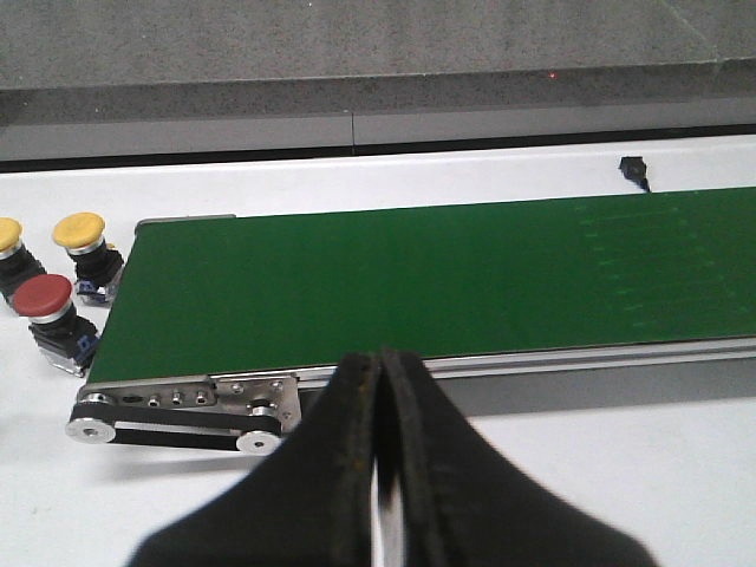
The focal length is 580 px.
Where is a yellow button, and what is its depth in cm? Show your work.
Position in the image: (79, 229)
Edges: (54, 229), (103, 229)
Size in the image = 103 − 54 = 49 px
Real size ≈ 3.6 cm
Distance = focal length × real size ÷ size in the image = 580 × 3.6 ÷ 49 = 42.6 cm
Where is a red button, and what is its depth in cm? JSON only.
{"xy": [43, 294], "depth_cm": 40.1}
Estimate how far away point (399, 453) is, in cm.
8.9
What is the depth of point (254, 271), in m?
0.42
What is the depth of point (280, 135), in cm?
63.1
